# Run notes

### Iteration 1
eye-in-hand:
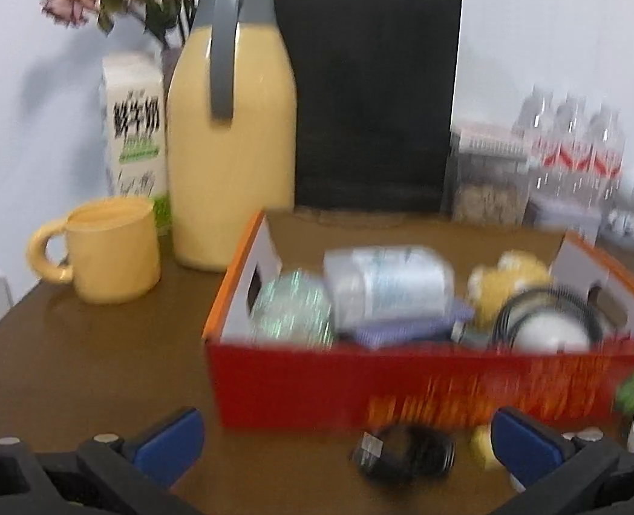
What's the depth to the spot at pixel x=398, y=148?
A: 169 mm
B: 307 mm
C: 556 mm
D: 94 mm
C: 556 mm
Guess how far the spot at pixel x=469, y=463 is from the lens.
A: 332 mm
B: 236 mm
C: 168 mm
B: 236 mm
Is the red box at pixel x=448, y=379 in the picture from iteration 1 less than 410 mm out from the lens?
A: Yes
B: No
A: Yes
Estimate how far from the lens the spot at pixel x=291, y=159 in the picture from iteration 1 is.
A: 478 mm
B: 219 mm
A: 478 mm

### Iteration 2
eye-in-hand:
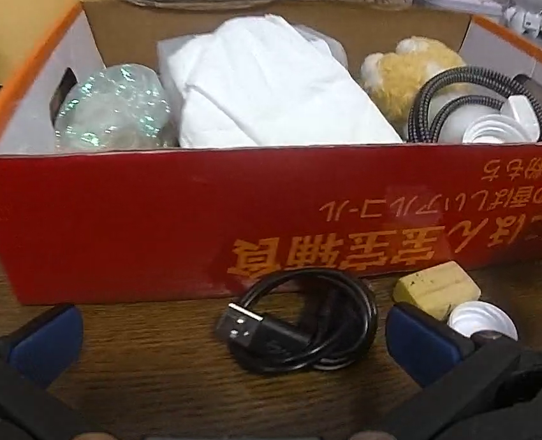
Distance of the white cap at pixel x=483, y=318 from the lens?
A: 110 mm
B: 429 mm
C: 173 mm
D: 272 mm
C: 173 mm
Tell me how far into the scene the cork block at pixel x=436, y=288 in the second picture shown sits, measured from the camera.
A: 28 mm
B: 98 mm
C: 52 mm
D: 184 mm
D: 184 mm
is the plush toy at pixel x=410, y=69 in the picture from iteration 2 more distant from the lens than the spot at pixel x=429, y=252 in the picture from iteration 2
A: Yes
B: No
A: Yes
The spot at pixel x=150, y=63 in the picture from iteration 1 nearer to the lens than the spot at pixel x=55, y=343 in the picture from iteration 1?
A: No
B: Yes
A: No
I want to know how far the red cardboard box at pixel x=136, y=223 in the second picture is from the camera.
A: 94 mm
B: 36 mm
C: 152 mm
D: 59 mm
C: 152 mm
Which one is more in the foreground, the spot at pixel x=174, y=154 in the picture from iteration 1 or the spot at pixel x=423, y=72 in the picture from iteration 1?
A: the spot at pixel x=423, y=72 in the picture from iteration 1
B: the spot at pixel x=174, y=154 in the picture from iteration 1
B: the spot at pixel x=174, y=154 in the picture from iteration 1
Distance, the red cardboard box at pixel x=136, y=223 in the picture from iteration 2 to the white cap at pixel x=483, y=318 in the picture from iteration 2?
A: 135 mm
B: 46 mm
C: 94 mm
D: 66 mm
A: 135 mm
